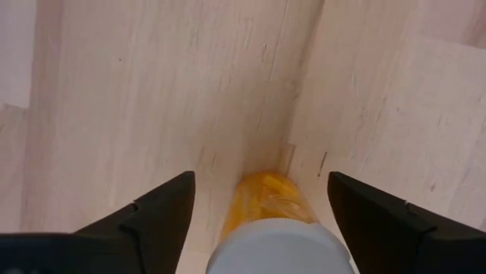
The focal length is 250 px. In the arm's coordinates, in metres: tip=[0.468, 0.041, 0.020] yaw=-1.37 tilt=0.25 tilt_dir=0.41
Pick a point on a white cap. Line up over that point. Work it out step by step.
White cap: pixel (274, 246)
Going straight down, the gripper lands at: (265, 180)
Error right in the picture: about 0.001 m
Error up in the picture: about -0.005 m
Picture right, in the arm's axes = (cos(yaw), sin(yaw)) = (cos(-1.37), sin(-1.37)) = (0.199, -0.980)
Picture up, in the arm's axes = (-sin(yaw), cos(yaw)) = (0.980, 0.199)
Move = error right * picture right + error up * picture up = 0.001 * (0.199, -0.980) + (-0.005) * (0.980, 0.199) = (-0.005, -0.002) m
New position = tip + move = (0.468, 0.041) + (-0.005, -0.002) = (0.463, 0.039) m
Length of the move = sqrt((-0.005)^2 + (-0.002)^2) = 0.005 m
Lined up to begin with (within 0.02 m)? 0.005 < 0.02, so yes
